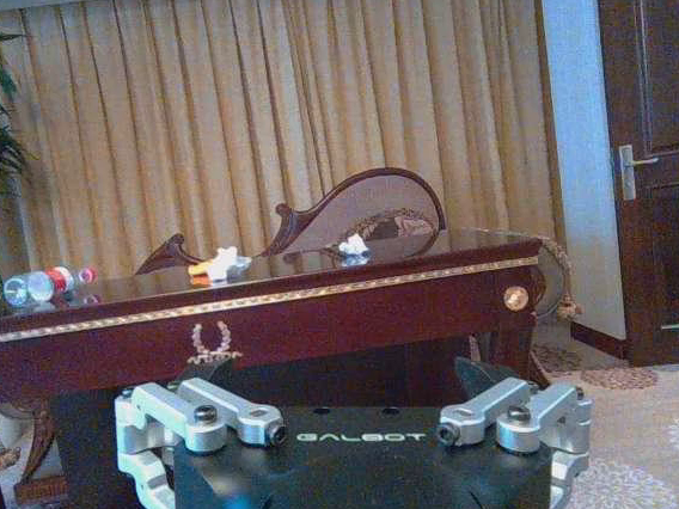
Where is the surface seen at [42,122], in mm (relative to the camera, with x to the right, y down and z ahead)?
(-1824, -813, 2798)

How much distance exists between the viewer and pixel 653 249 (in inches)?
84.05

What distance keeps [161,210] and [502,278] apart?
2.508 m

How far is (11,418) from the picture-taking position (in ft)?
5.106

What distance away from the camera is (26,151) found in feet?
9.103

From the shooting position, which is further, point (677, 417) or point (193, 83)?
point (193, 83)

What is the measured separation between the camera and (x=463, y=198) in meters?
3.038

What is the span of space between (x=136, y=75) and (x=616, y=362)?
3.080 metres

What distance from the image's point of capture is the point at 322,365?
4.148 ft

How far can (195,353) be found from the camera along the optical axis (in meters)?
0.818

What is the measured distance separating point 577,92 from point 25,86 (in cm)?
312.5

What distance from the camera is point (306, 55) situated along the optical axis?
9.466ft

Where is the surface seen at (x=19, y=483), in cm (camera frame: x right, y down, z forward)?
(-108.2, 77.6, 152.6)

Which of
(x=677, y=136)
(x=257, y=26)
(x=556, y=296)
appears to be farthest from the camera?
(x=257, y=26)

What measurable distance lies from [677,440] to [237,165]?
2.488 metres

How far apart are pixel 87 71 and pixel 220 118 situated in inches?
33.64

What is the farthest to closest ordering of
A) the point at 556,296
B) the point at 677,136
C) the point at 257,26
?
the point at 257,26, the point at 677,136, the point at 556,296

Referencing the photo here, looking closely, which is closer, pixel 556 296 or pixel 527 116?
pixel 556 296

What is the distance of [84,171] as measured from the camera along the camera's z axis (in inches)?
111.92

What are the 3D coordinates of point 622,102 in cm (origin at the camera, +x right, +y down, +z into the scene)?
(123.7, -66.8, 208.5)

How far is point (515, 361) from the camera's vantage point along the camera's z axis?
88.9cm

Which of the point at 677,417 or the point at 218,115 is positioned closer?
the point at 677,417

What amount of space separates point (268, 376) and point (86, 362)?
50.6 cm
